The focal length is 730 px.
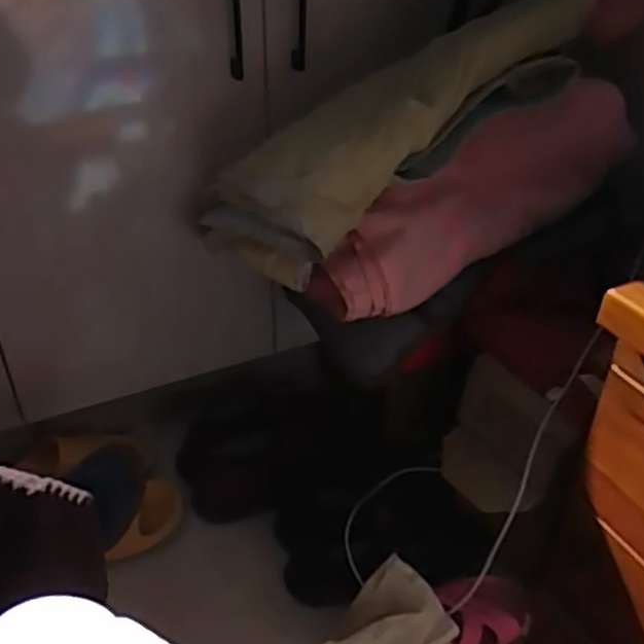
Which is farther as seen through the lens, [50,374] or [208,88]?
[50,374]

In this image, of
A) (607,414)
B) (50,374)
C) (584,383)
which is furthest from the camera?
(50,374)

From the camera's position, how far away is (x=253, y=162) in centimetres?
85.1

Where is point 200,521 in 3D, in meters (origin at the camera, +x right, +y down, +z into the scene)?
(-0.168, 0.275, 0.990)

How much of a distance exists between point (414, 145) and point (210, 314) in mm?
366

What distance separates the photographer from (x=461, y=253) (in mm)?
849

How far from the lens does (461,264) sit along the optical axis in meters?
0.85

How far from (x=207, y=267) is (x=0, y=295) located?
0.26 m

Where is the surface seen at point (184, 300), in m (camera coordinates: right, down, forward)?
(-0.182, -0.028, 0.962)

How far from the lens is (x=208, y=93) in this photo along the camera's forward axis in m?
0.91

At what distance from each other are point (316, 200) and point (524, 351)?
0.968 ft

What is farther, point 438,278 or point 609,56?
point 609,56

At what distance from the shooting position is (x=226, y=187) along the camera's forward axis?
34.72 inches

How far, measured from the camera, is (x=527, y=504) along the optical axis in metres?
0.81

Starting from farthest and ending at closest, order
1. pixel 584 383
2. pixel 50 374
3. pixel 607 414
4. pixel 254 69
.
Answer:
pixel 50 374 > pixel 254 69 > pixel 584 383 > pixel 607 414

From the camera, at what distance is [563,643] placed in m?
0.86

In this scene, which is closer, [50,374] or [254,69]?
[254,69]

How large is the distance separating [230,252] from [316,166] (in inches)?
7.24

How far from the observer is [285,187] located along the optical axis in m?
0.77

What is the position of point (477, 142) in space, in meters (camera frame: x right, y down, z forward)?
(0.174, -0.200, 0.828)

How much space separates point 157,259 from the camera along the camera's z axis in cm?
94.3

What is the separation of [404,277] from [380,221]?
6.7 centimetres

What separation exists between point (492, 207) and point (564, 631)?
0.51 m
